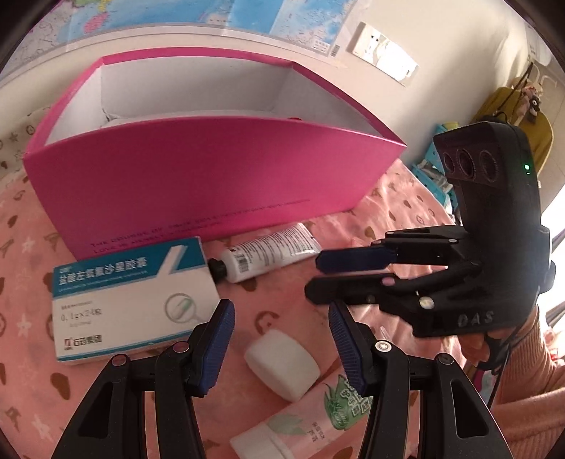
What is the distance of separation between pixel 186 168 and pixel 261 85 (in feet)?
0.941

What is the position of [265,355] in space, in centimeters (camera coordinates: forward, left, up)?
(10.5, 0.9, -6.7)

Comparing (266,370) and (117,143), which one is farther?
(266,370)

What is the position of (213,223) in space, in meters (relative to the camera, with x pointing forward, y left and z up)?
(0.155, 0.050, 0.005)

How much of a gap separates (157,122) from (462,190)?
0.188 metres

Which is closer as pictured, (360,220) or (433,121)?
(360,220)

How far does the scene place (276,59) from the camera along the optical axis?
0.272 meters

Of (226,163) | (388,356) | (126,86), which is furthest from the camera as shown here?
(126,86)

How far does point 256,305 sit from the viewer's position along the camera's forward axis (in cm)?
15.0

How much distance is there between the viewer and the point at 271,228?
20.3cm

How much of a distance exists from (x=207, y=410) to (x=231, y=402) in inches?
0.63

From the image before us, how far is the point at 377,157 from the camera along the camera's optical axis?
7.26 inches

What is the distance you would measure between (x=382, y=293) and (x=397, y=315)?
0.57 inches

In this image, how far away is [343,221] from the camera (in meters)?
0.244

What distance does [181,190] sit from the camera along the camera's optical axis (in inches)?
4.49

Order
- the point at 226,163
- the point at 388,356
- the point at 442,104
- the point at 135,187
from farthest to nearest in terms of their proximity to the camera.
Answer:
the point at 442,104 → the point at 226,163 → the point at 135,187 → the point at 388,356

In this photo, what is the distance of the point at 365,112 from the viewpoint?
0.730ft

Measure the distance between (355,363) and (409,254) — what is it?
0.111 metres

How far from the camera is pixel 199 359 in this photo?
67 millimetres

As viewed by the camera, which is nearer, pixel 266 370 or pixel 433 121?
pixel 266 370

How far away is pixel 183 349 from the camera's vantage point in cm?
7.0

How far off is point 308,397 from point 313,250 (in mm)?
121

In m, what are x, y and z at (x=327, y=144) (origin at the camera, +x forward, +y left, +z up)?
(0.141, -0.031, 0.058)
